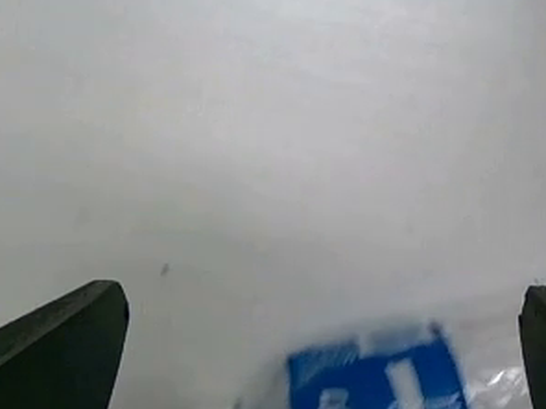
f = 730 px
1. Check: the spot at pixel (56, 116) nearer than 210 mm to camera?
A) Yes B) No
B) No
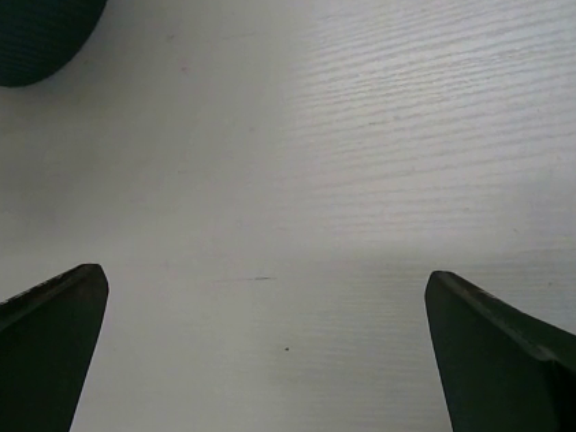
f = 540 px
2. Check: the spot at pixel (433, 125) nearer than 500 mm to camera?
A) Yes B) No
A) Yes
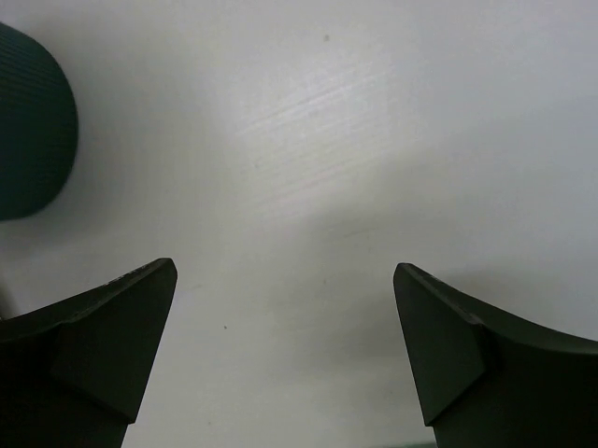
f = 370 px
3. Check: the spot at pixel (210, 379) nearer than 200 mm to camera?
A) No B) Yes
A) No
